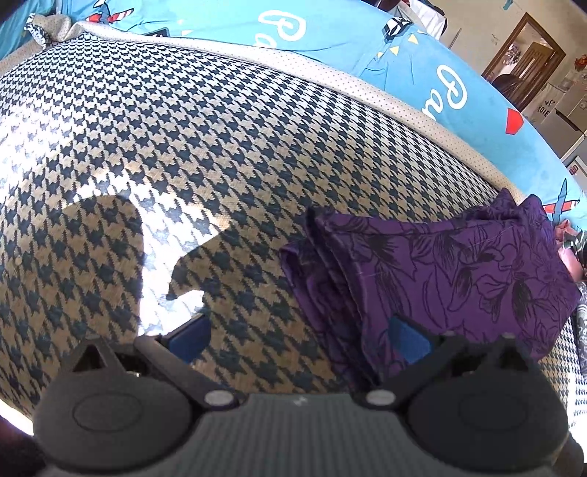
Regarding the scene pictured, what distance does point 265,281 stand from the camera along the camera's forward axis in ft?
0.672

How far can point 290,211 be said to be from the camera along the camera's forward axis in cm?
24.3

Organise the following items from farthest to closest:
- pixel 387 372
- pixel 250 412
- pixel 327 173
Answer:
1. pixel 327 173
2. pixel 387 372
3. pixel 250 412

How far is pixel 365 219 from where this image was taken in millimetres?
263

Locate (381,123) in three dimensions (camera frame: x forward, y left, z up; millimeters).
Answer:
(395, -130, 208)

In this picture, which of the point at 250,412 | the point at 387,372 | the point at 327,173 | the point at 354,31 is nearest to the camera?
the point at 250,412

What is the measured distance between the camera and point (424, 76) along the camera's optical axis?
1.228ft

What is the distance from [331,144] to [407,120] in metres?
0.209

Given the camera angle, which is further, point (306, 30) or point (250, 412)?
point (306, 30)

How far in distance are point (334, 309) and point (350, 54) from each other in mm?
411

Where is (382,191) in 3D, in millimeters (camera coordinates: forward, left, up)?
(311, -97, 73)

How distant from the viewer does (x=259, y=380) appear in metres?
0.168

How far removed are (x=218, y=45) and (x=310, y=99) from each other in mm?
204

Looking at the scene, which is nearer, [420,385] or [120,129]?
[420,385]

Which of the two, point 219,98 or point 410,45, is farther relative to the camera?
point 410,45

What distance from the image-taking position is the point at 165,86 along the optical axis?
28.1cm

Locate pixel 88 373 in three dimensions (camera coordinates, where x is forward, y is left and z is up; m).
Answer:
(0.057, 0.063, -0.036)

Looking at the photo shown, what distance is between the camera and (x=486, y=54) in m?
2.496

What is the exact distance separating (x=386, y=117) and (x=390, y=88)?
56 millimetres

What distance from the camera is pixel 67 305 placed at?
0.468 feet

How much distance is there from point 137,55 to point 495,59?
4.540 m

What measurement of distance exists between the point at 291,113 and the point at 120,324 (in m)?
0.305

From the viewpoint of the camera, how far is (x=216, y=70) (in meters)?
0.328
